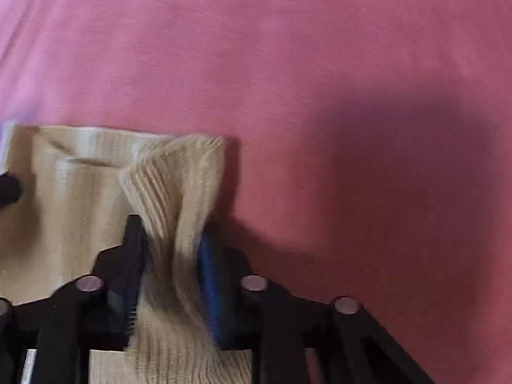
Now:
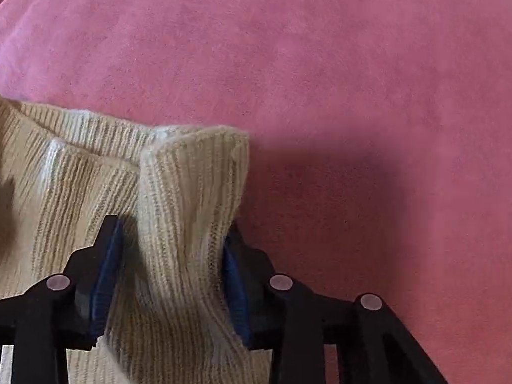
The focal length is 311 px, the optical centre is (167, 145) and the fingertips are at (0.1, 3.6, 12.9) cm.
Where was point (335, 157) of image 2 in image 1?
[328, 138]
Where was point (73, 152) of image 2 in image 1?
[81, 169]
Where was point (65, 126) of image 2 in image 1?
[77, 143]
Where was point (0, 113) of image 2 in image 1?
[23, 141]
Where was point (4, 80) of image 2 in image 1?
[28, 108]
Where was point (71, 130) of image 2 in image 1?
[82, 146]
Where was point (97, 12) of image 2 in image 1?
[96, 28]
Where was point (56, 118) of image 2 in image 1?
[69, 137]
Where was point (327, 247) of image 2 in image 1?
[322, 241]
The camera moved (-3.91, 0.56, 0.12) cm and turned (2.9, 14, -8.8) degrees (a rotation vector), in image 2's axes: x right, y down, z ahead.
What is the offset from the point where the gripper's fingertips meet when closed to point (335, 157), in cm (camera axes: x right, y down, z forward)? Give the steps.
Match in image 1: (328, 138)
Lens distortion: large, but it mostly cancels out here
With the camera's turn undone = (328, 138) rotated by (-2.9, -14, 8.8) degrees = (239, 171)
Disparity in x = 239 - 335 = -96 px
Pixels from centre = 239 - 167 = 72 px
Depth = (focal length · move right - pixels from centre · move ahead) / disparity = (311 · (-3.91) - 72 · 0.12) / (-96) = (-1216.01 - 8.64) / (-96) = -1224.65 / (-96) = 12.8 cm
Right of the camera ≈ 7.7 cm
Down from the camera ≈ 0.6 cm
Offset = (right, down, depth) - fingertips = (7.7, 0.6, 12.8) - (0.1, 3.6, 12.9) = (7.6, -3.0, -0.1) cm
Is that point where the fingertips would close? no
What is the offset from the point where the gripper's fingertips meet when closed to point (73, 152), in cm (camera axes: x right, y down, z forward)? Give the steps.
Match in image 1: (81, 169)
Lens distortion: small
With the camera's turn undone = (81, 169) rotated by (-2.9, -14, 8.8) degrees = (-13, 167)
Disparity in x = -13 - 73 = -86 px
Pixels from centre = -13 - 167 = -180 px
Depth = (focal length · move right - pixels from centre · move ahead) / disparity = (311 · (-3.91) - (-180) · 0.12) / (-86) = (-1216.01 - (-21.6)) / (-86) = -1194.41 / (-86) = 13.9 cm
Right of the camera ≈ -4.4 cm
Down from the camera ≈ 0.3 cm
Offset = (right, down, depth) - fingertips = (-4.4, 0.3, 13.9) - (0.1, 3.6, 12.9) = (-4.5, -3.3, 1.0) cm
Is that point where the fingertips would close? no
